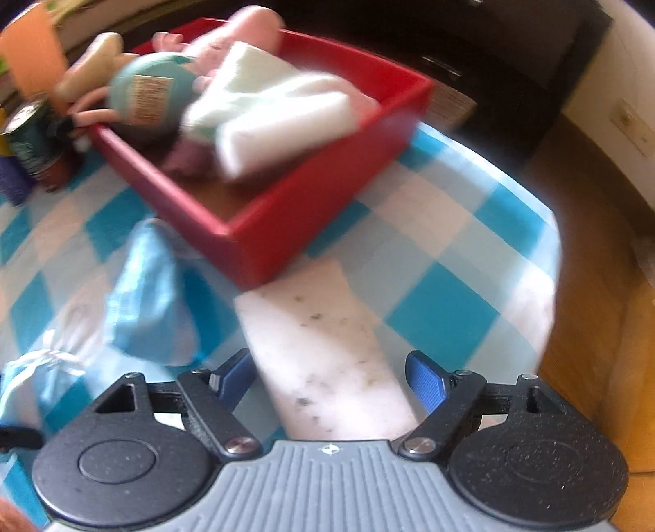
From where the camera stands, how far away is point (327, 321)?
13.7cm

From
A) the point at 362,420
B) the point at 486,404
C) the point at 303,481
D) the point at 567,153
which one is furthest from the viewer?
the point at 567,153

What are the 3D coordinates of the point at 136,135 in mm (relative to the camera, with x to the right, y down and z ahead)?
(-139, -108, 168)

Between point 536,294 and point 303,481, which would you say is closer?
point 303,481

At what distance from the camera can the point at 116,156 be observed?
0.15m

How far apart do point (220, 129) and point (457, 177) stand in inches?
7.02

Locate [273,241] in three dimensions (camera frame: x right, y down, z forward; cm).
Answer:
(-2.7, -2.0, 14.2)

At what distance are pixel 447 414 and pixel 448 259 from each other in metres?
0.14

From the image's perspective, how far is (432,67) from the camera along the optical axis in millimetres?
521

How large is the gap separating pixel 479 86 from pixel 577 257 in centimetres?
43.5

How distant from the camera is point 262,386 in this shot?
5.95 inches

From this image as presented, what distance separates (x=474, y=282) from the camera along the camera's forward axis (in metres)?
0.18

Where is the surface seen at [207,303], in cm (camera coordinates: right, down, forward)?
(-7.1, 1.1, 16.8)

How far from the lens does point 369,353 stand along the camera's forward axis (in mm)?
133

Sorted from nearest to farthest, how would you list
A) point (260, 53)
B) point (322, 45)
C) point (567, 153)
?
point (260, 53) < point (322, 45) < point (567, 153)

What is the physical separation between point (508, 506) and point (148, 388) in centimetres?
9.7

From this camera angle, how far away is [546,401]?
0.07 m

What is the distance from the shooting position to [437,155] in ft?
0.75

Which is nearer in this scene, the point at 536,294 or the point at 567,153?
the point at 536,294

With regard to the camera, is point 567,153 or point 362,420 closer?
point 362,420

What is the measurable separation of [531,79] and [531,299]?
0.50 metres

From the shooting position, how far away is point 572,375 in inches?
16.60

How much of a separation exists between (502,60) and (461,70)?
0.10 metres
